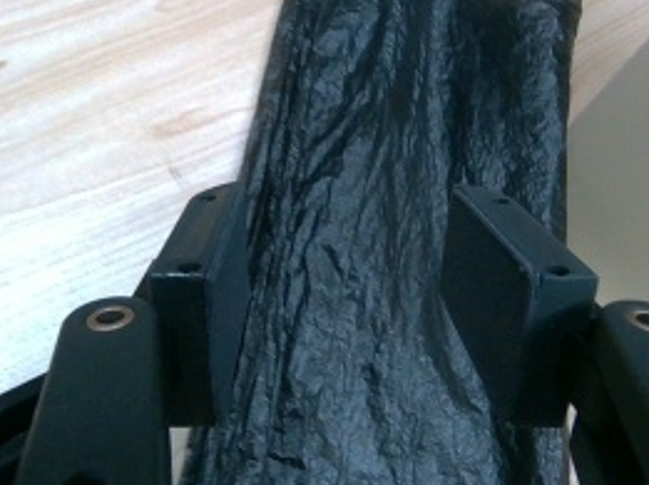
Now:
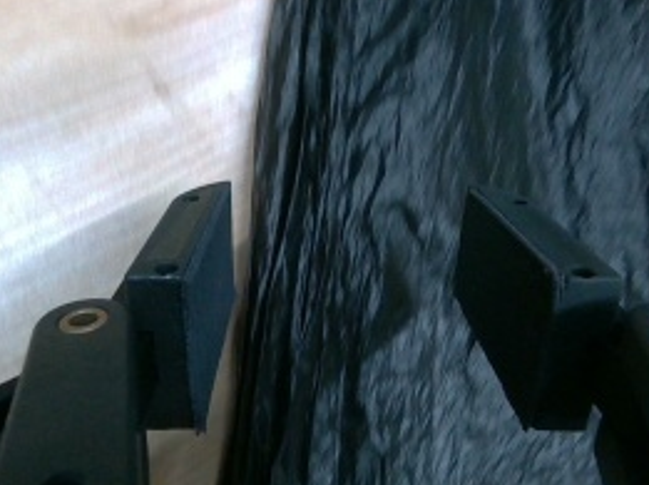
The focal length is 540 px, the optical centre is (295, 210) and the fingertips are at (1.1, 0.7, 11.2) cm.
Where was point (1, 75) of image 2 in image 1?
[72, 161]
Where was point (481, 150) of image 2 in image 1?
[392, 212]
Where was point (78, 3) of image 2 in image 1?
[125, 118]
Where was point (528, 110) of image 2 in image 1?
[433, 186]
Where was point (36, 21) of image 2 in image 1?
[97, 128]
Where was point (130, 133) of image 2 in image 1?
[151, 199]
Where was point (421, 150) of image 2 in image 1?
[344, 211]
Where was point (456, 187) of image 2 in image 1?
[368, 237]
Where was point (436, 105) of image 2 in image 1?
[356, 182]
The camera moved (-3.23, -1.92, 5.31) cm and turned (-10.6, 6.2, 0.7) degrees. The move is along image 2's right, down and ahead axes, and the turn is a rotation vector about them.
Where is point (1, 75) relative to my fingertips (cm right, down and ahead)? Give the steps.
Same point in image 1: (72, 161)
Lens distortion: small
Without the rotation = (72, 161) rotated by (10.6, -6.2, -0.7) degrees = (-11, 55)
Shift in y = 55 - 75 = -20 px
Pixels from centre = 55 - 210 = -155 px
Depth = (focal length * move down - pixels from centre * move ahead) / shift = (540 * (-1.92) - (-155) * 5.31) / (-20) = (-1036.8 - (-823.05)) / (-20) = -213.75 / (-20) = 10.7 cm
Right of the camera = (x - centre x) * depth / focal length = (1 - 295) * 10.7 / 540 = -5.8 cm
Down from the camera = (y - centre y) * depth / focal length = (75 - 210) * 10.7 / 540 = -2.7 cm
From the fingertips = (right, down, depth) - fingertips = (-5.8, -2.7, 10.7) - (1.1, 0.7, 11.2) = (-6.9, -3.4, -0.5) cm
If I closed now, would that point be between the fingertips? no
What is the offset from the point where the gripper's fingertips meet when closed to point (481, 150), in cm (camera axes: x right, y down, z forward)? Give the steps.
Same point in image 1: (392, 212)
Lens distortion: small
Without the rotation = (392, 212) rotated by (10.6, -6.2, -0.7) degrees = (333, 111)
Shift in x = 333 - 481 = -148 px
Pixels from centre = 333 - 295 = 38 px
Depth = (focal length * move right - pixels from centre * move ahead) / shift = (540 * (-3.23) - 38 * 5.31) / (-148) = (-1744.2 - 201.78) / (-148) = -1945.98 / (-148) = 13.1 cm
Right of the camera = (x - centre x) * depth / focal length = (481 - 295) * 13.1 / 540 = 4.5 cm
Down from the camera = (y - centre y) * depth / focal length = (150 - 210) * 13.1 / 540 = -1.5 cm
From the fingertips = (right, down, depth) - fingertips = (4.5, -1.5, 13.1) - (1.1, 0.7, 11.2) = (3.4, -2.2, 1.9) cm
If I closed now, would that point be between the fingertips? no
